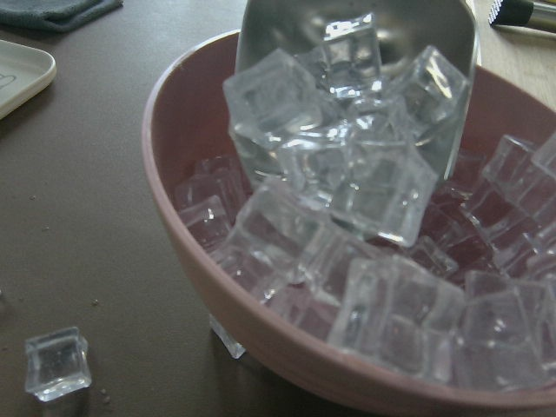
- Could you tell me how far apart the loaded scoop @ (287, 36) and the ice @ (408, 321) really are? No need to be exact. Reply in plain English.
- Just about 132mm.
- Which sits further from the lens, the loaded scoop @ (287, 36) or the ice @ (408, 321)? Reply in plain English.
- My answer is the loaded scoop.
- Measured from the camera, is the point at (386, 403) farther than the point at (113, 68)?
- no
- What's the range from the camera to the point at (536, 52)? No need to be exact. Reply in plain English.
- Roughly 411mm from the viewpoint.
